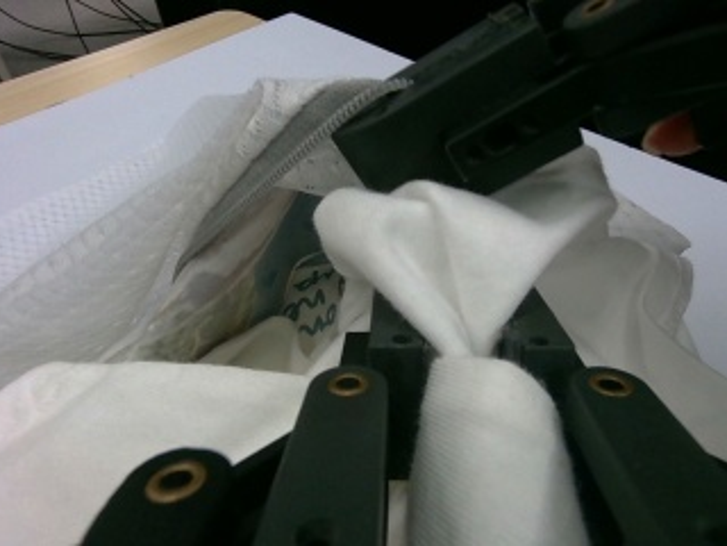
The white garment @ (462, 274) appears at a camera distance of 3.3 inches.
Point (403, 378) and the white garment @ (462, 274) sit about 0.8 inches from each other.
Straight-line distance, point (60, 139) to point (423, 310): 14.4 inches.
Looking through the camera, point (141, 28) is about 55.3 inches away.
